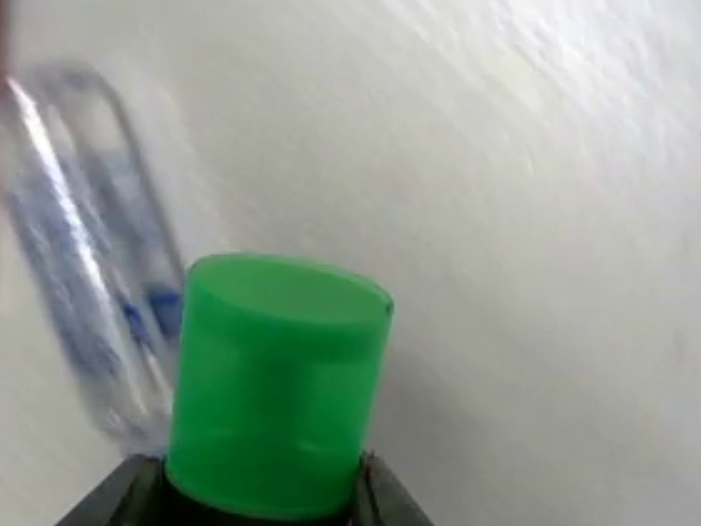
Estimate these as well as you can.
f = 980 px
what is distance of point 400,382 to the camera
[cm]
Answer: 24.4 cm
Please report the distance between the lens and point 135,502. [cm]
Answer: 12.2 cm
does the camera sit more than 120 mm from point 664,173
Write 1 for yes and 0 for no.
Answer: 1
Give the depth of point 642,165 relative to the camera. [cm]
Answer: 23.3 cm
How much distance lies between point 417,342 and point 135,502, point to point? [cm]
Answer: 12.9 cm
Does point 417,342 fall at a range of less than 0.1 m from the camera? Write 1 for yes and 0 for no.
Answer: 0
